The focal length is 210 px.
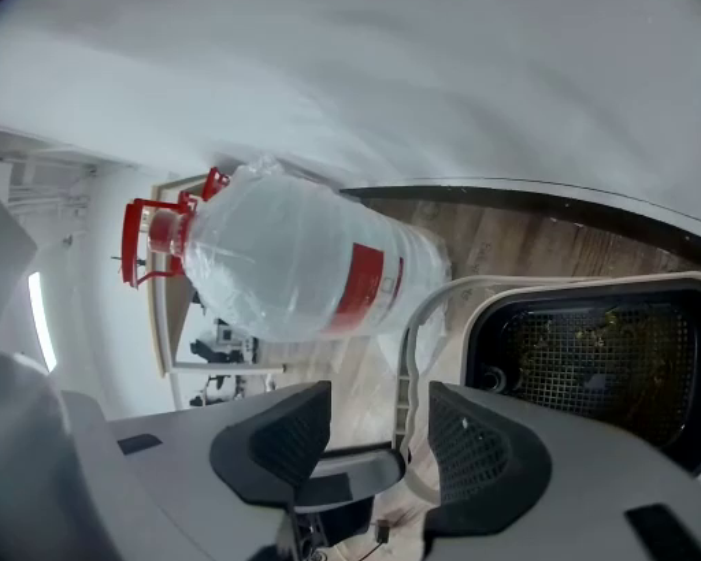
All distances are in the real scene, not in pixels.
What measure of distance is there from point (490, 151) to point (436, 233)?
0.245m

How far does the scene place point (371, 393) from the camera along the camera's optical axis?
0.552m

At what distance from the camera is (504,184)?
230mm

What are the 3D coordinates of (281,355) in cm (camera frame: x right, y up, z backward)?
(-46.2, -49.2, -130.9)

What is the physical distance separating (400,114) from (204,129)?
550 millimetres

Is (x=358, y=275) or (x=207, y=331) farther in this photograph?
(x=207, y=331)

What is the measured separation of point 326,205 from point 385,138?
142 mm

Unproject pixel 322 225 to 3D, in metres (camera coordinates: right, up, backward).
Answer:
(-0.035, 0.068, -0.251)

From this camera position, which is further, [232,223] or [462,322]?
[462,322]

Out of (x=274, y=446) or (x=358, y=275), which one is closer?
(x=274, y=446)

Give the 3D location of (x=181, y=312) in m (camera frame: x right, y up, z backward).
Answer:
(-0.997, -0.187, -1.048)

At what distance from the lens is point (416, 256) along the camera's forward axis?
33.9 centimetres

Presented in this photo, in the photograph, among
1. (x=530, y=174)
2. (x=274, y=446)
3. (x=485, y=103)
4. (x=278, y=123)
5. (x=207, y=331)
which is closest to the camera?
(x=274, y=446)

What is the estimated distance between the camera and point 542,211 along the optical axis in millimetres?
233

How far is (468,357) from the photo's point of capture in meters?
0.171

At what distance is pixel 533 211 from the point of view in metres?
0.249

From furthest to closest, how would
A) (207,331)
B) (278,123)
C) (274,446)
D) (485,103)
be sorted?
1. (207,331)
2. (278,123)
3. (485,103)
4. (274,446)

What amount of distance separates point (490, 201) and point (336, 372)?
27.60 inches

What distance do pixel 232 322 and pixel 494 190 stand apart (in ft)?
1.380

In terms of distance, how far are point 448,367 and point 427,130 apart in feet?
1.332

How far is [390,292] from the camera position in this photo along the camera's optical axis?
31.2cm

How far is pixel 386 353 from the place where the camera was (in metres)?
0.496

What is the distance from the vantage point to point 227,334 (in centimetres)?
288.1
